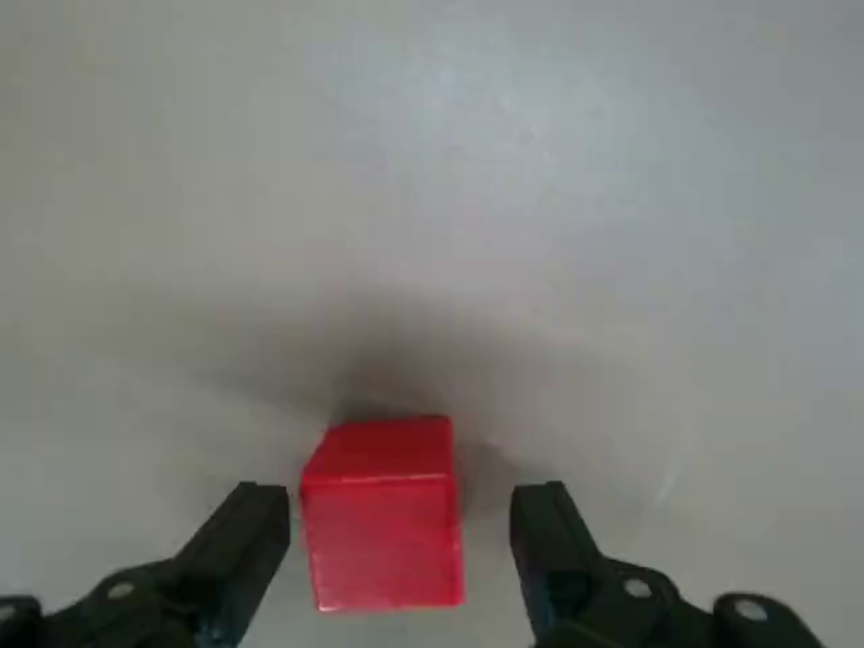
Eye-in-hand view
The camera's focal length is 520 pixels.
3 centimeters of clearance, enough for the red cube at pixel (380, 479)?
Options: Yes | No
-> No
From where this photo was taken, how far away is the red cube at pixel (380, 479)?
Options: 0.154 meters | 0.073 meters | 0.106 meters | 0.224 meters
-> 0.154 meters
